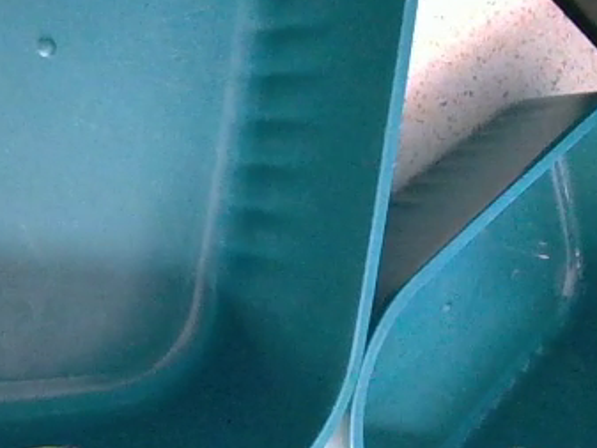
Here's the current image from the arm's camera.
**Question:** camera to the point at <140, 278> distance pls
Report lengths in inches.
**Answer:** 8.8 in

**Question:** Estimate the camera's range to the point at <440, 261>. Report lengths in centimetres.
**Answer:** 22.5 cm

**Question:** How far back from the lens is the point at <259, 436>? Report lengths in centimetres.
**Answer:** 20.4 cm

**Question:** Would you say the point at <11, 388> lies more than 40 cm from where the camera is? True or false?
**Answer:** false

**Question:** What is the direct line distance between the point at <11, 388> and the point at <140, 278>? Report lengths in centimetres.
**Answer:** 5.1 cm

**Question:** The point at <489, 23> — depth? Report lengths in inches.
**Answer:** 13.0 in

